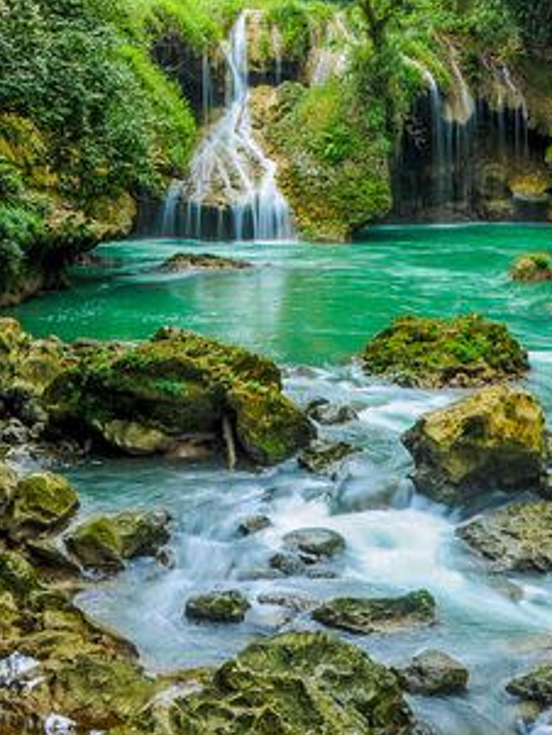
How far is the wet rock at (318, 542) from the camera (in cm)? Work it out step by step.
Opposite edges: (283, 546), (345, 541)
True span ≈ 38.4 cm
Span in the image = √((345 - 283)² + (546 - 541)²) = 62 px
Focal length ≈ 990 px
Depth = focal length × true span / span in the image = 990 × 38.4 / 62 = 613.2 cm
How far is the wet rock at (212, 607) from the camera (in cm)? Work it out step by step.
Opposite edges: (183, 607), (249, 607)
True span ≈ 34.1 cm
Span in the image = 249 - 183 = 66 px
Depth = focal length × true span / span in the image = 990 × 34.1 / 66 = 511.5 cm
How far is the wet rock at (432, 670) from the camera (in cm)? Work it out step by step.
Opposite edges: (395, 672), (468, 672)
True span ≈ 33.4 cm
Span in the image = 468 - 395 = 73 px
Depth = focal length × true span / span in the image = 990 × 33.4 / 73 = 453.0 cm
